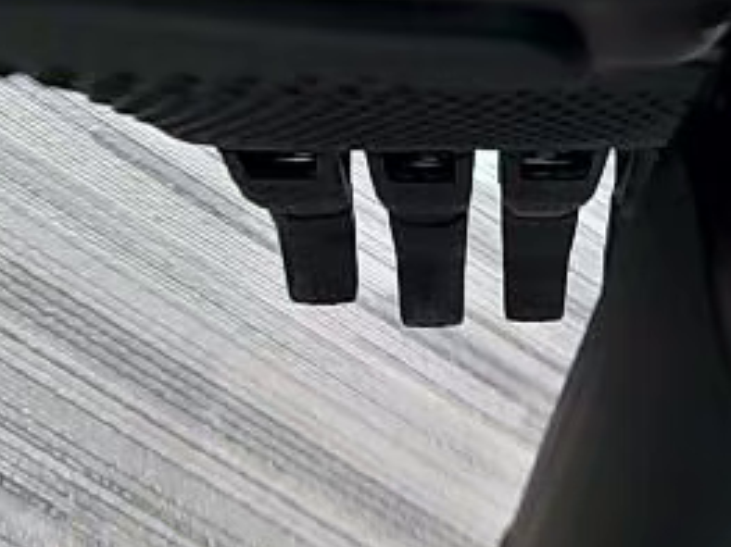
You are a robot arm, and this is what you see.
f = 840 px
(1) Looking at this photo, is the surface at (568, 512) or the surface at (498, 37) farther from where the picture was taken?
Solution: the surface at (568, 512)
